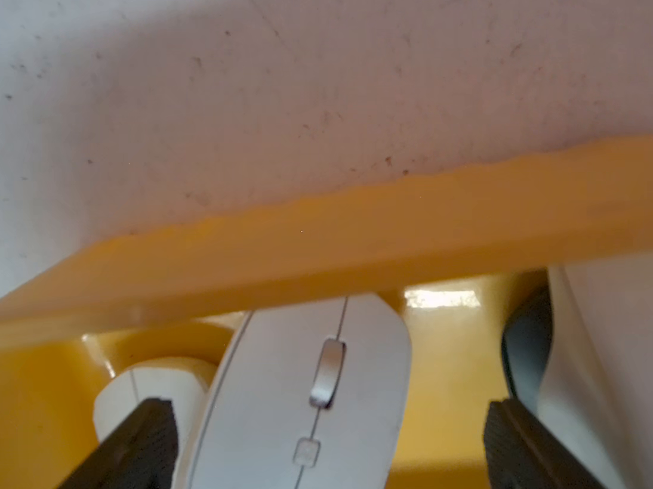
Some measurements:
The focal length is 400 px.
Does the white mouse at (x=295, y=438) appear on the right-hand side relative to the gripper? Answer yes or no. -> no
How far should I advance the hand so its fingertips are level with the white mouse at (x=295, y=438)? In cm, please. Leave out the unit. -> 0.6
